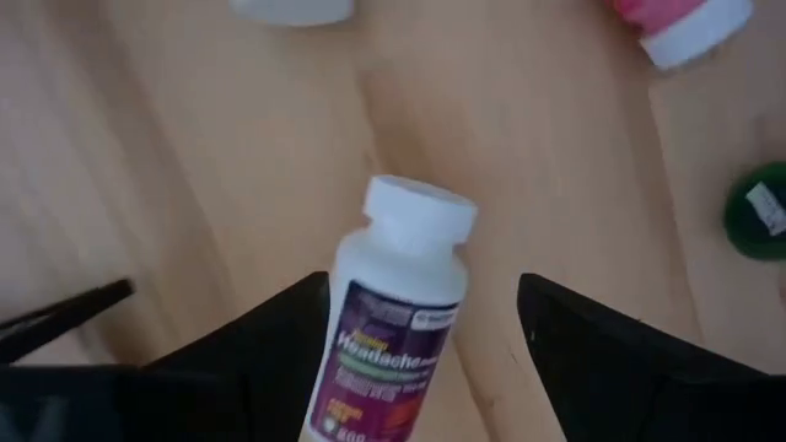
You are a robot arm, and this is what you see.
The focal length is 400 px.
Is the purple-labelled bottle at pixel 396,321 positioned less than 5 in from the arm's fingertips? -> yes
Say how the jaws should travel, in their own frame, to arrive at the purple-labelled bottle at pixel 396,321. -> left: 0.4 in, then down: 1.5 in, then forward: 1.8 in
